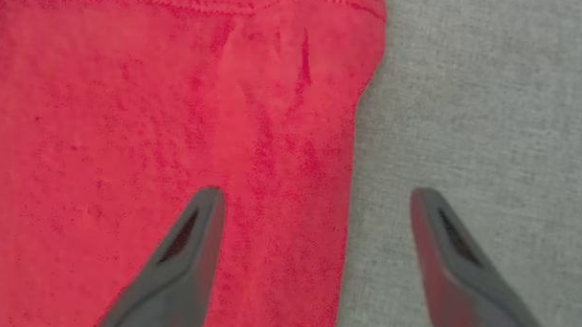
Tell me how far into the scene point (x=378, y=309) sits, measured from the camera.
16.7 cm.
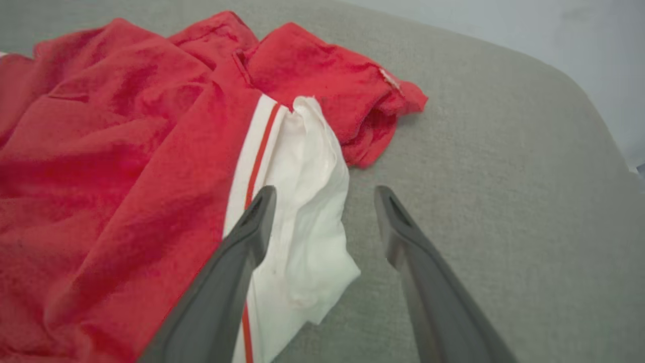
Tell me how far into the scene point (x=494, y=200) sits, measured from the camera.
18.8 cm.
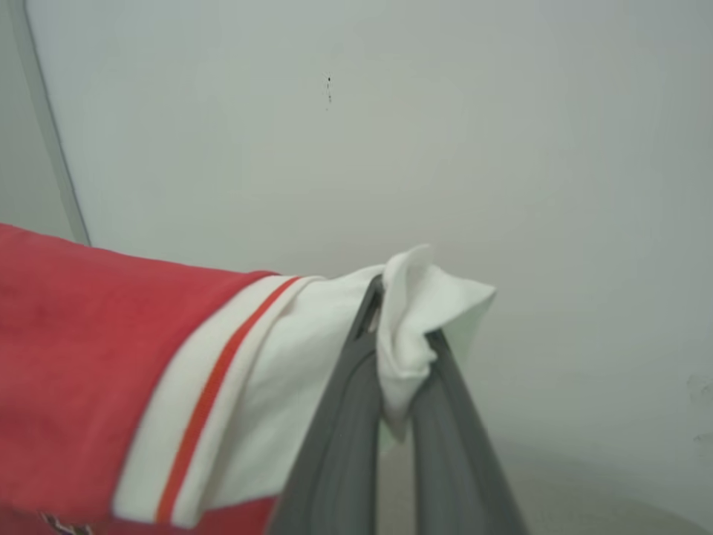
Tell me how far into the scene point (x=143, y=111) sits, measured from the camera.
74.3 cm.
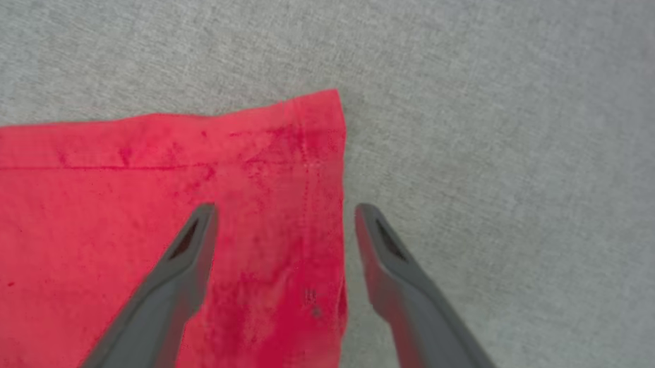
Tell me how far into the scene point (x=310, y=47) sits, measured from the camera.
14.2 cm.
